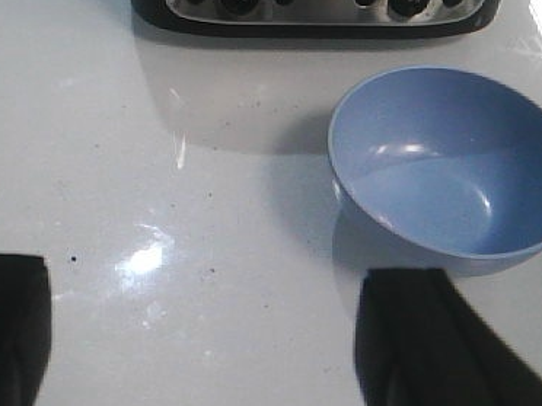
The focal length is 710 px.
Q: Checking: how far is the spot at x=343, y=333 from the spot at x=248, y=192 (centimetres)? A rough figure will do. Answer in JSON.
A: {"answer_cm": 10}
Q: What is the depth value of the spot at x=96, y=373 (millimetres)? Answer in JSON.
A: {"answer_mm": 360}
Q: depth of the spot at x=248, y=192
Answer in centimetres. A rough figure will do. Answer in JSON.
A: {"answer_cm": 43}
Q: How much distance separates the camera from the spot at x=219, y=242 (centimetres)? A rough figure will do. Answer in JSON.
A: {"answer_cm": 41}
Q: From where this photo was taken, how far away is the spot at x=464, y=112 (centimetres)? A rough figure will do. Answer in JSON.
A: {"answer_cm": 44}
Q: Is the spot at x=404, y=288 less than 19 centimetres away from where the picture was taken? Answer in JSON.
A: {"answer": true}
